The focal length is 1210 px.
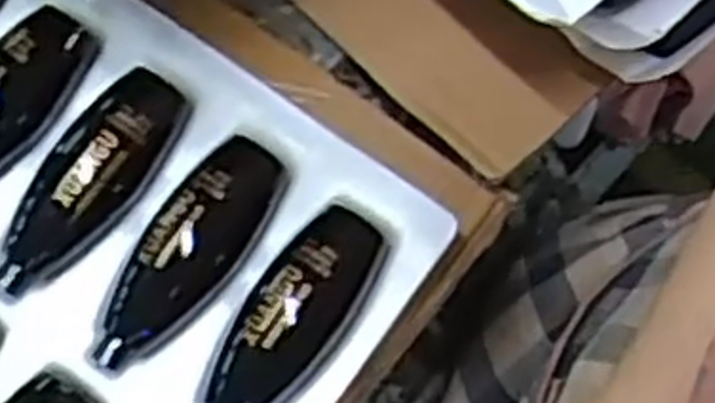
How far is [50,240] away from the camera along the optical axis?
49.5 centimetres

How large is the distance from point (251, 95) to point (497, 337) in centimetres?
21.0

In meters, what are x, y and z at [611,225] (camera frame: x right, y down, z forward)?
(0.138, 0.013, 0.649)

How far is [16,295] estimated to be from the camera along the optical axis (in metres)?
0.493

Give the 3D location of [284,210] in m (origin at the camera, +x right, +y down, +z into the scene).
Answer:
(-0.030, 0.003, 0.503)

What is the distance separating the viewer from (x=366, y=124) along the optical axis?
0.541 m

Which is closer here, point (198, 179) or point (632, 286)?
point (198, 179)

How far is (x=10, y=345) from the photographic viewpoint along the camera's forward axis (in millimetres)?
486

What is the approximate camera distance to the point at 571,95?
52.2 centimetres

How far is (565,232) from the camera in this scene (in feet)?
2.218

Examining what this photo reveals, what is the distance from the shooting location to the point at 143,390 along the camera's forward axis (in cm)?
48.2

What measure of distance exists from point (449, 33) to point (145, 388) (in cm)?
19.9

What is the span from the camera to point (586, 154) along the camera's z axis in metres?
0.707

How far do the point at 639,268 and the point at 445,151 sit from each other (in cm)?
12.0

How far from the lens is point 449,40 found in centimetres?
53.3

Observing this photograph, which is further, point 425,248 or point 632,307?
point 632,307

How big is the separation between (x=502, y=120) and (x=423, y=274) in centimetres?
7.7

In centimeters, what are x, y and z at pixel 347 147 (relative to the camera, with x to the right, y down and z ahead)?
(-0.4, -2.3, 50.5)

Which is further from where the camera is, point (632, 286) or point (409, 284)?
point (632, 286)

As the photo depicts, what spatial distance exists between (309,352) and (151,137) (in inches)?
4.18

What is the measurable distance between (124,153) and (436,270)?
134 mm
